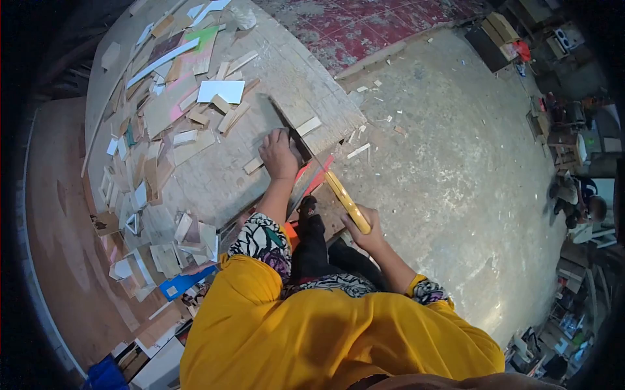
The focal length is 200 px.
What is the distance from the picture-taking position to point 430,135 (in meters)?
1.144

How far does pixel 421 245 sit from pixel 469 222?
0.463m

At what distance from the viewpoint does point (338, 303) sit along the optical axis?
0.277 m

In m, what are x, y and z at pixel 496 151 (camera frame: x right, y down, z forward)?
(1.437, -0.417, 1.156)

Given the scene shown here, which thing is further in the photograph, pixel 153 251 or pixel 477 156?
pixel 477 156

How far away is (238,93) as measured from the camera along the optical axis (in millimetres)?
438

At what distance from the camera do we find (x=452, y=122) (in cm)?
113.8

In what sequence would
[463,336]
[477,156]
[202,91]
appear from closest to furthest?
[463,336] → [202,91] → [477,156]

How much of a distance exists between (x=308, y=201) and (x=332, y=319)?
99.0cm

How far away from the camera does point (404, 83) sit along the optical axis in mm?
1107

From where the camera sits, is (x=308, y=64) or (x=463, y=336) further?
(x=308, y=64)

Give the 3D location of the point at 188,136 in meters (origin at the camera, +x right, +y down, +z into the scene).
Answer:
(-0.388, -0.187, 0.458)

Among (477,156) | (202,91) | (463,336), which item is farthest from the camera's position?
(477,156)

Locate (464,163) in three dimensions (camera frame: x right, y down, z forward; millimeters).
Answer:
(1010, -273, 1164)

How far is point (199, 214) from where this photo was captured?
484mm

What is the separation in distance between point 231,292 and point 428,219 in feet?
4.200

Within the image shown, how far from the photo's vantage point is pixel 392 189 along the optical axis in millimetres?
1186

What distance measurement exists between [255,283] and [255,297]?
28 millimetres

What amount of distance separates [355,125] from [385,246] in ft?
0.971

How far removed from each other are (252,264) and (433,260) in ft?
4.437

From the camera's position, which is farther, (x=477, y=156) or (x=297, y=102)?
(x=477, y=156)

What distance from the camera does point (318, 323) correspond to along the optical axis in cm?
21.7

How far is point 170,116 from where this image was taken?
0.435 meters
